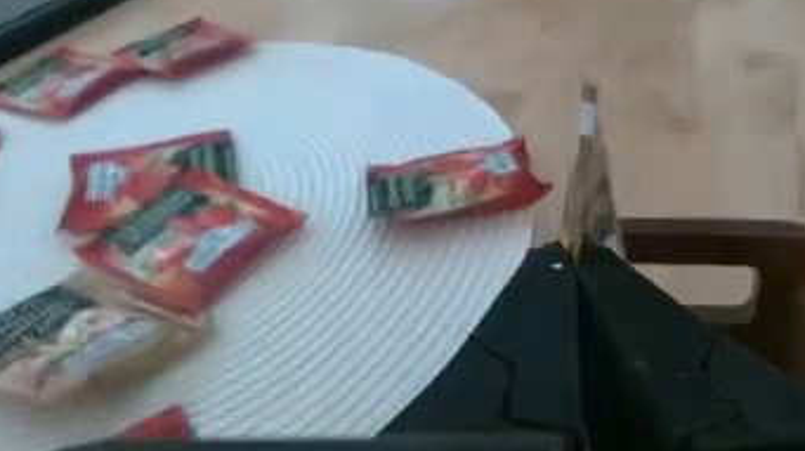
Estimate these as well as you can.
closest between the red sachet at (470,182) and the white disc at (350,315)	white disc
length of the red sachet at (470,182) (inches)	2.7
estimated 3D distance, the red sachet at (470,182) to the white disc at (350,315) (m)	0.077
